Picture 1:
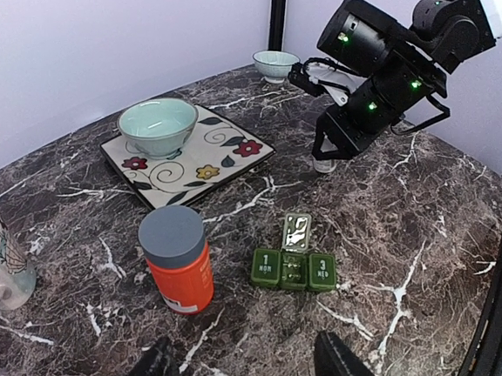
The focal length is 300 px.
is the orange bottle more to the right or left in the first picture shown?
left
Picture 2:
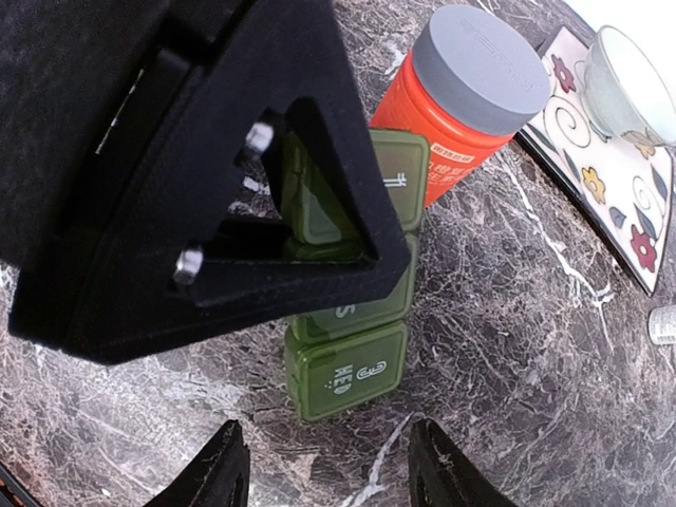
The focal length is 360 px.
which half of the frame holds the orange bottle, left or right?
right
